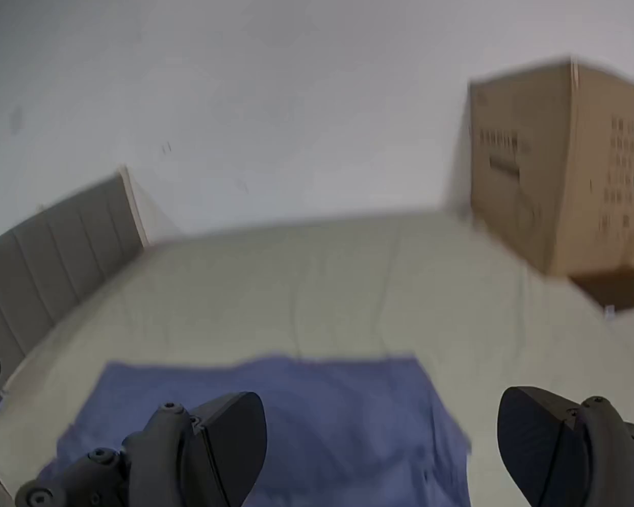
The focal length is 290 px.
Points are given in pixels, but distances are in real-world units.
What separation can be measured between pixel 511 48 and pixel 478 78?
0.213 metres

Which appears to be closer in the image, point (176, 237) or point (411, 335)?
point (411, 335)

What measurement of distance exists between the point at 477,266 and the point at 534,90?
0.510 meters

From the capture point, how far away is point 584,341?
1.205 ft

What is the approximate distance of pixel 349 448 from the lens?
1.106 feet

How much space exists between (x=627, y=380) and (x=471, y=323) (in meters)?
0.336

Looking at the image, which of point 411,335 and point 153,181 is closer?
point 411,335

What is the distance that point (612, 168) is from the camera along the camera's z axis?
397 mm

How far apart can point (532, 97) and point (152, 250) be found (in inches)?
61.67

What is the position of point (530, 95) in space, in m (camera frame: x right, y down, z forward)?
(0.530, -0.432, 0.539)

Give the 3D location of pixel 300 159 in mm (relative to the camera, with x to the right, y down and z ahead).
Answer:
(-74, -365, 1112)

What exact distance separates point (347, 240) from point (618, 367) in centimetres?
84.2

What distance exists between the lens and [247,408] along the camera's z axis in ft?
0.319

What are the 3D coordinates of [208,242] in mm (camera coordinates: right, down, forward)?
(-465, -49, 1199)

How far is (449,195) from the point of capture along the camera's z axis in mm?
1093

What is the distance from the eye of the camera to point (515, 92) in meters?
0.609

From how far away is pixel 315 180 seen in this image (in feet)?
3.745

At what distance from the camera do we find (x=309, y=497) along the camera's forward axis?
0.921 ft

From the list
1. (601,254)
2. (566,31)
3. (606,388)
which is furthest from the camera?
(566,31)

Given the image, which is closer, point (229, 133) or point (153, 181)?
point (229, 133)

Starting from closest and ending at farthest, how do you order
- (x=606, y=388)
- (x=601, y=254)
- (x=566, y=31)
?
1. (x=606, y=388)
2. (x=601, y=254)
3. (x=566, y=31)

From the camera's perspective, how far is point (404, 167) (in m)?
1.073

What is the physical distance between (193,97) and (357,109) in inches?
26.68
